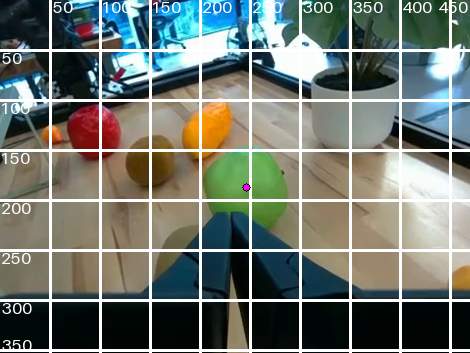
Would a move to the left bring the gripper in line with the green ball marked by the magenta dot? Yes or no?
no
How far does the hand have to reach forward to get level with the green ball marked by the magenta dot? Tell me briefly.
Around 147 millimetres to go.
